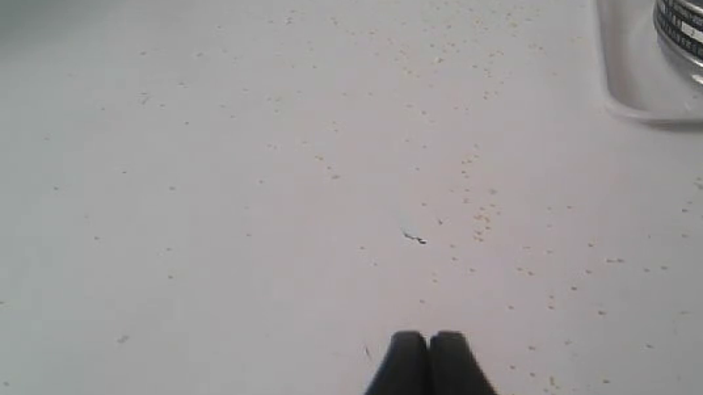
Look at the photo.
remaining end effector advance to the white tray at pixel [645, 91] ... 30 cm
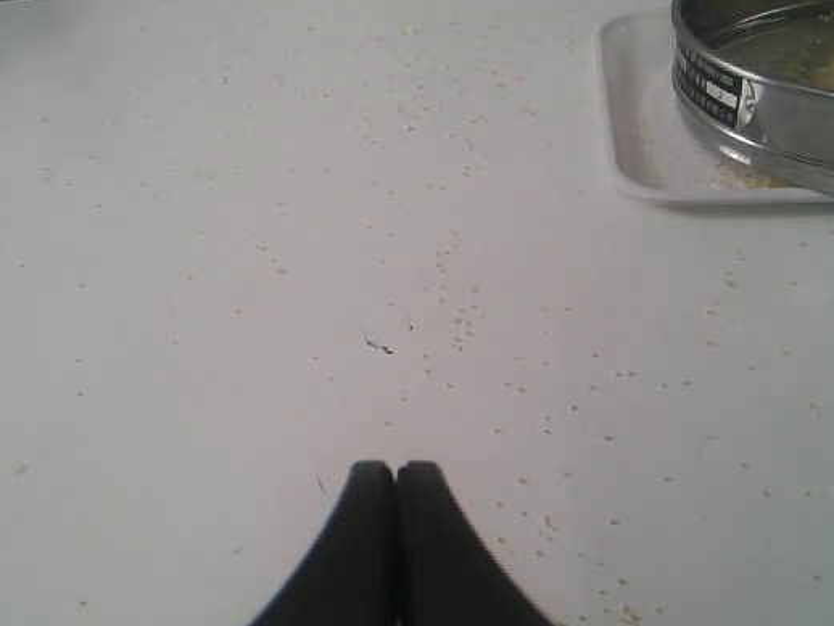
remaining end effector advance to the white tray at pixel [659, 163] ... 30 cm
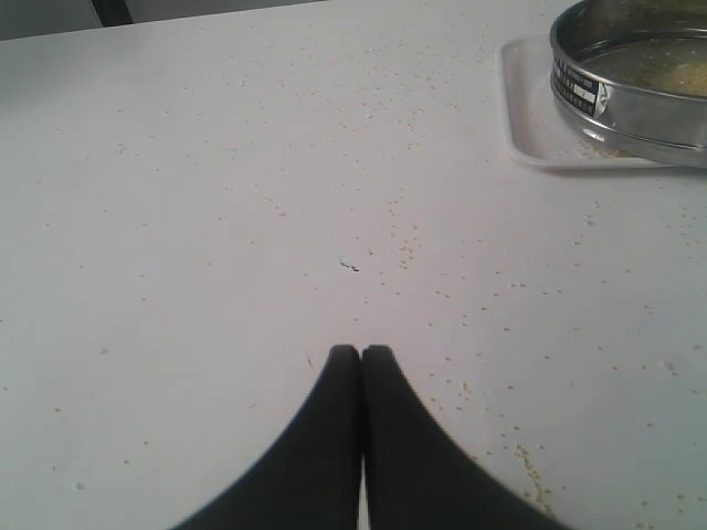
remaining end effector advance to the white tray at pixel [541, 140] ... 30 cm
